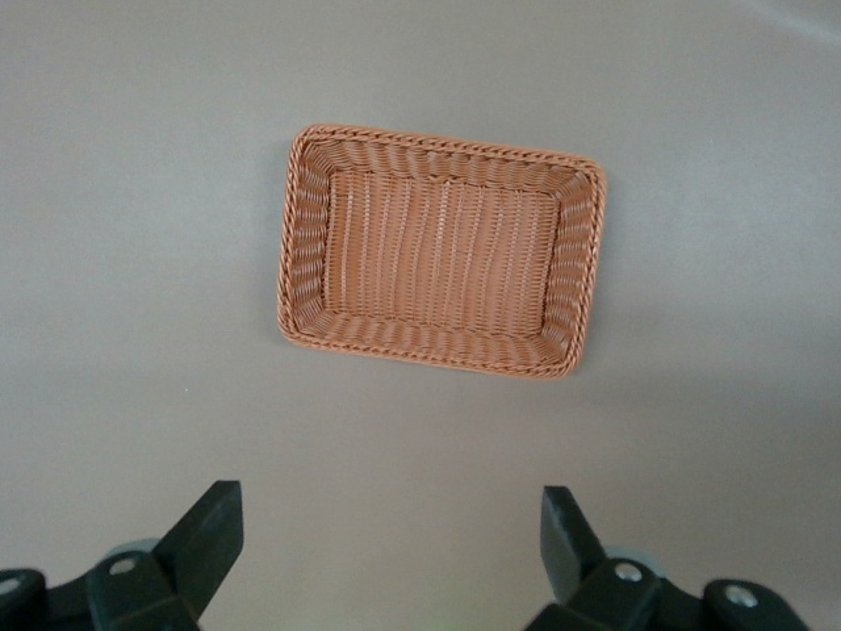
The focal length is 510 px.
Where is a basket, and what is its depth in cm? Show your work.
Position in the image: (436, 250)
Endpoints: (284, 231), (594, 271)
Apparent size = sqrt((594 - 284)^2 + (271 - 231)^2) = 313 px
Actual size ≈ 34.3 cm
Depth = focal length * actual size / apparent size = 510 * 34.3 / 313 = 55.9 cm
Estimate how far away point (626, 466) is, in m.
0.64
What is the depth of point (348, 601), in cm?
68.4
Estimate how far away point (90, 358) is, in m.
0.65
